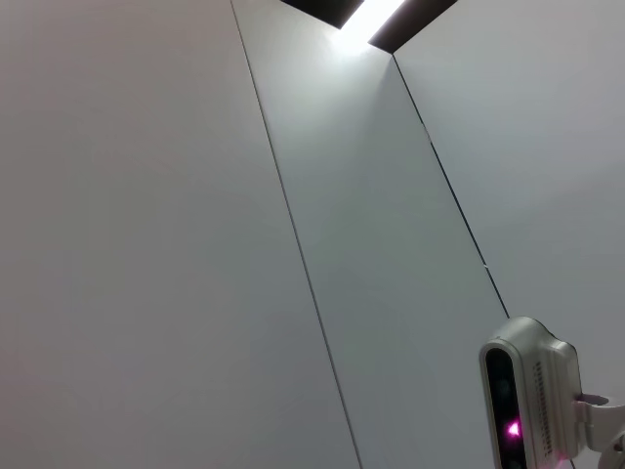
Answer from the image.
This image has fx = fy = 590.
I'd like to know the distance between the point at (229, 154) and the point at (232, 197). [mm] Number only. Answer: 60
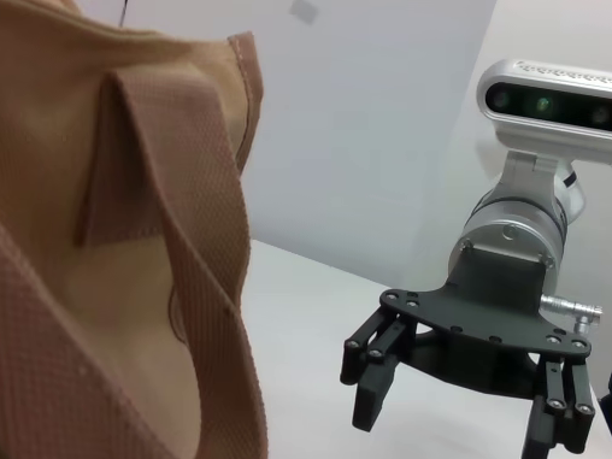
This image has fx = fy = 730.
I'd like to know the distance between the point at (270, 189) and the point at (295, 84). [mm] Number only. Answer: 140
